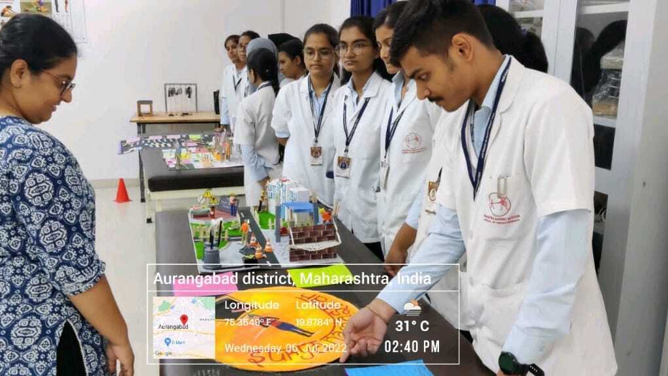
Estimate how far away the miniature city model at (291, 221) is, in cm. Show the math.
Edges: (255, 221), (334, 221)
Actual span: about 24.9 cm
Span in pixels = 334 - 255 = 79 px
Focal length: about 580 px
Distance from the camera = focal length * actual span / span in pixels = 580 * 24.9 / 79 = 182.8 cm
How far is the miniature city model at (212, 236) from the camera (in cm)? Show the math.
Edges: (208, 190), (219, 269)
Actual span: about 26.7 cm
Span in pixels = sqrt((219 - 208)^2 + (269 - 190)^2) = 80 px
Distance from the camera = focal length * actual span / span in pixels = 580 * 26.7 / 80 = 193.6 cm
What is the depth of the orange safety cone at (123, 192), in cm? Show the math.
Edges: (119, 178), (127, 202)
Actual span: about 24.5 cm
Span in pixels = sqrt((127 - 119)^2 + (202 - 178)^2) = 25 px
Distance from the camera = focal length * actual span / span in pixels = 580 * 24.5 / 25 = 568.4 cm
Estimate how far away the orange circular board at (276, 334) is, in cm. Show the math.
Edges: (216, 311), (356, 311)
Actual span: about 31.7 cm
Span in pixels = 356 - 216 = 140 px
Distance from the camera = focal length * actual span / span in pixels = 580 * 31.7 / 140 = 131.3 cm
